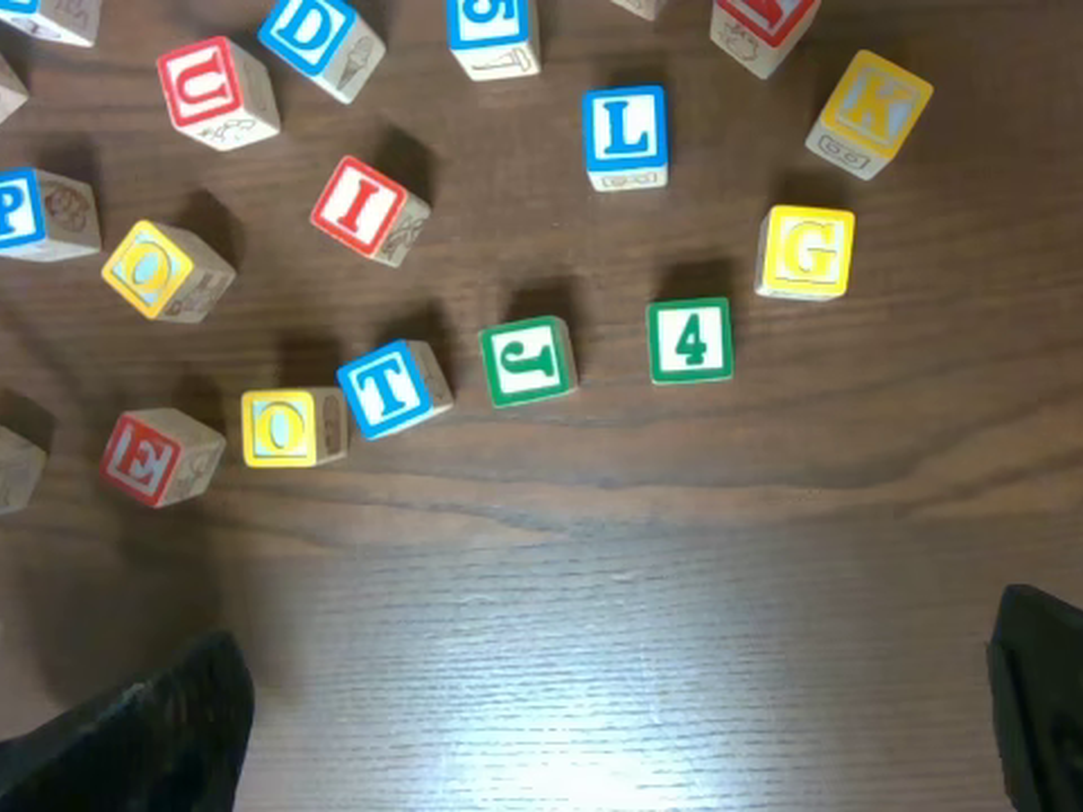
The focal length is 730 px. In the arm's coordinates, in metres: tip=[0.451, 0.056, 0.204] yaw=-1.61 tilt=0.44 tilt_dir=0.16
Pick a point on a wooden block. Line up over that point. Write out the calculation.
Wooden block: pixel (210, 75)
Spot straight below the gripper: (645, 487)
Offset right in the picture ≈ -0.169 m
Offset up in the picture ≈ 0.160 m
Picture right, in the arm's axes = (cos(yaw), sin(yaw)) = (cos(-1.61), sin(-1.61)) = (-0.039, -0.999)
Picture up, in the arm's axes = (-sin(yaw), cos(yaw)) = (0.999, -0.039)
Move = offset right × picture right + offset up × picture up = -0.169 × (-0.039, -0.999) + 0.160 × (0.999, -0.039) = (0.166, 0.163) m
Target = tip + move = (0.451, 0.056) + (0.166, 0.163) = (0.617, 0.219) m
Distance to move = √(0.166² + 0.163²) = 0.233 m
Lined up before moving (within 0.02 m)? 0.233 ≥ 0.02, so no
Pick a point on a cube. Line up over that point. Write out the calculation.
Cube: pixel (395, 386)
Spot straight below the gripper: (645, 487)
Offset right in the picture ≈ -0.095 m
Offset up in the picture ≈ 0.040 m
Picture right, in the arm's axes = (cos(yaw), sin(yaw)) = (cos(-1.61), sin(-1.61)) = (-0.039, -0.999)
Picture up, in the arm's axes = (-sin(yaw), cos(yaw)) = (0.999, -0.039)
Move = offset right × picture right + offset up × picture up = -0.095 × (-0.039, -0.999) + 0.040 × (0.999, -0.039) = (0.044, 0.093) m
Target = tip + move = (0.451, 0.056) + (0.044, 0.093) = (0.495, 0.149) m
Distance to move = √(0.044² + 0.093²) = 0.103 m
Lined up before moving (within 0.02 m)? 0.103 ≥ 0.02, so no
